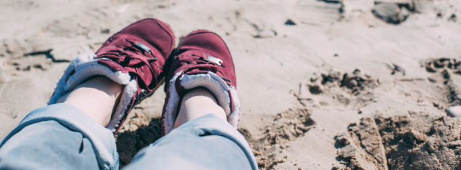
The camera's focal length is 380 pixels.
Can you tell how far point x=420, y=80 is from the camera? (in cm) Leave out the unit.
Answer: 56.9
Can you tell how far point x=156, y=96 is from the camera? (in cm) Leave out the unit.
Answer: 56.2
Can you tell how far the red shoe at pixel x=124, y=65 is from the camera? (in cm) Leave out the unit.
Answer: 48.3
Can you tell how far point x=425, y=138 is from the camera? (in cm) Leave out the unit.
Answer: 43.7
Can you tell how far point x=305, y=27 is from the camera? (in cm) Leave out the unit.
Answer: 71.6
